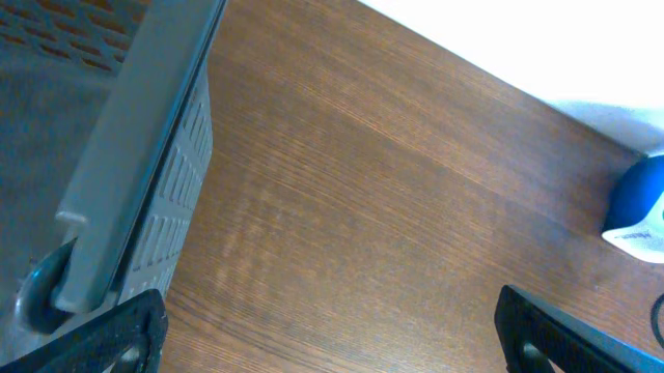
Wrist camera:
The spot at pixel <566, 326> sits 6.8 centimeters from the camera.
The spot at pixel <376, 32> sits 42.4 centimeters from the camera.
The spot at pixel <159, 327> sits 9.4 centimeters from the camera.
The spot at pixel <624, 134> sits 45.1 centimeters from the camera.
